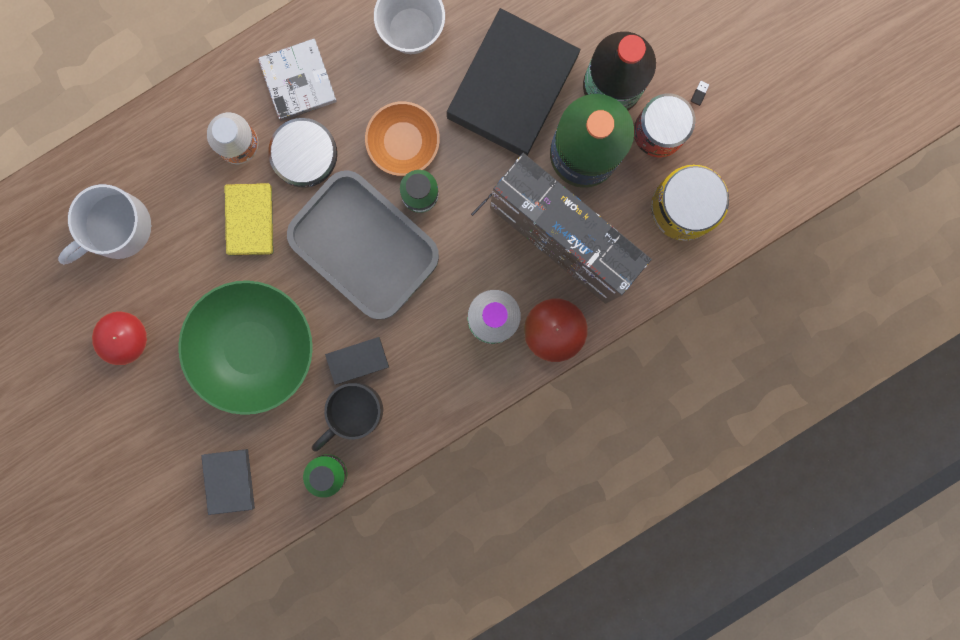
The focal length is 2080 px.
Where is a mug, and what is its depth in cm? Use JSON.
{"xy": [351, 413], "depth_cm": 262.6}
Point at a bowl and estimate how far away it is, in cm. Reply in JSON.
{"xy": [402, 138], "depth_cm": 263.5}
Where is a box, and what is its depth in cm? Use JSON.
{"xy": [228, 482], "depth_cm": 259.2}
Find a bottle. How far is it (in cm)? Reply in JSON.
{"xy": [232, 138], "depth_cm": 249.3}
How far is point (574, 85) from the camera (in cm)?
264.3
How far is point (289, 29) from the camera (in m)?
2.642
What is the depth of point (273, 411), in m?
2.629
